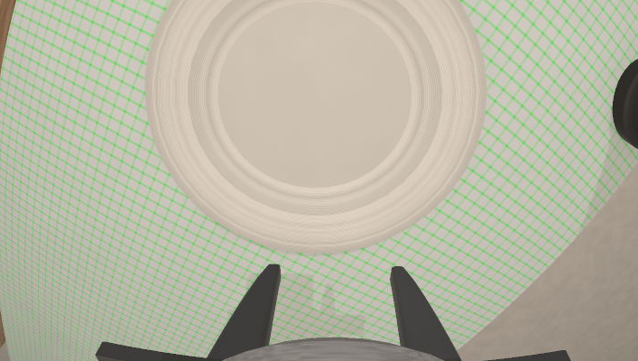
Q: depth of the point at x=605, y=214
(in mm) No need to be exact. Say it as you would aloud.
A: one thousand sixty-four millimetres
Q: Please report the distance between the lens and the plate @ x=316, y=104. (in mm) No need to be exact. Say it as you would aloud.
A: two hundred eighty-one millimetres
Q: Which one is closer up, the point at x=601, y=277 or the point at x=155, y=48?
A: the point at x=155, y=48
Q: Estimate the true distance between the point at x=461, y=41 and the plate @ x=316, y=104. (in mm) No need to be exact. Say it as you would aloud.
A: one hundred seventeen millimetres
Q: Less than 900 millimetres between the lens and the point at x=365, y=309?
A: yes
